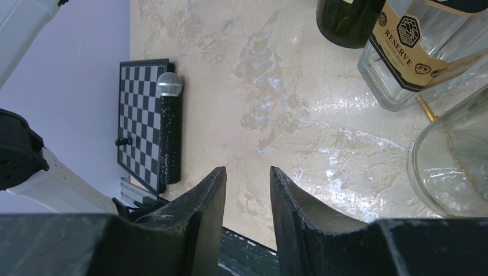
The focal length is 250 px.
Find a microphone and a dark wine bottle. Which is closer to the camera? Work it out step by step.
Microphone: pixel (170, 86), depth ≈ 49.5 cm
Dark wine bottle: pixel (346, 16), depth ≈ 20.4 cm
Depths: 20.4 < 49.5
Closer to the camera: dark wine bottle
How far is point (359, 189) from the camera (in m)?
0.271
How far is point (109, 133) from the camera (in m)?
0.777
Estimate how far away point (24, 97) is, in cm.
63.5
